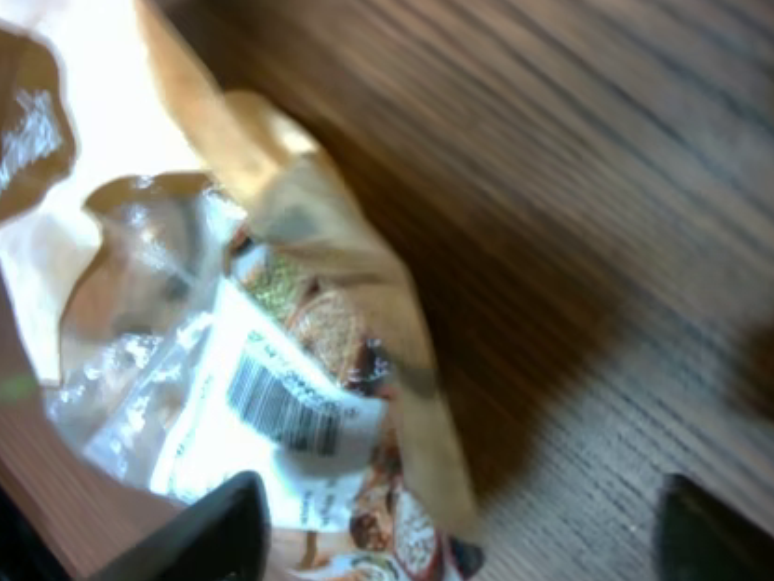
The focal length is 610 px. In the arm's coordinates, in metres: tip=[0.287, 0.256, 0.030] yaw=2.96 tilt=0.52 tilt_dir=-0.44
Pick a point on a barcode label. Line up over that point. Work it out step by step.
Barcode label: at (307, 418)
Where the gripper would land: (547, 401)
Gap right in the image ≈ -0.035 m
Gap up in the image ≈ 0.003 m
Image right, in the arm's axes = (cos(yaw), sin(yaw)) = (cos(2.96), sin(2.96)) = (-0.984, 0.181)
Image up, in the arm's axes = (-sin(yaw), cos(yaw)) = (-0.181, -0.984)
Move = gap right × image right + gap up × image up = -0.035 × (-0.984, 0.181) + 0.003 × (-0.181, -0.984) = (0.034, -0.009) m
New position = tip + move = (0.287, 0.256) + (0.034, -0.009) = (0.321, 0.247) m
Length of the move = √(0.034² + (-0.009)²) = 0.035 m
Lined up already (within 0.02 m)? 0.035 ≥ 0.02, so no
